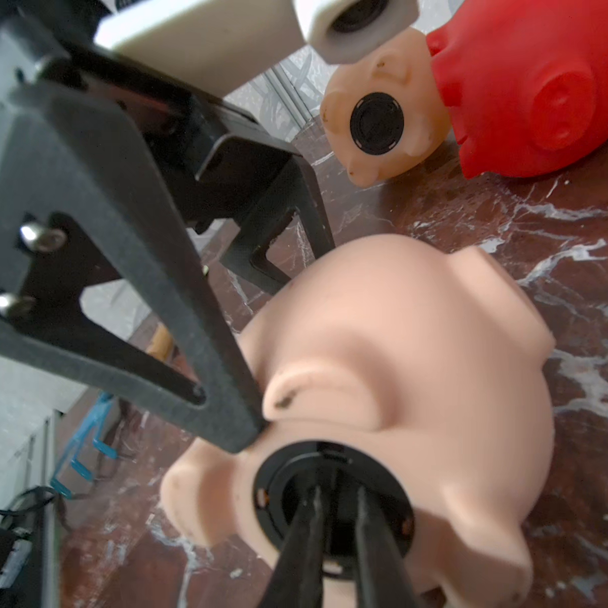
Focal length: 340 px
With the black plug as the goal, is the required motion of the red piggy bank to the left or to the right in the image?

Left

to bring the red piggy bank to the black stopper, closer to camera or farther from camera?

Farther

Compared with the red piggy bank, is the black stopper on the right or the left in the picture?

Left

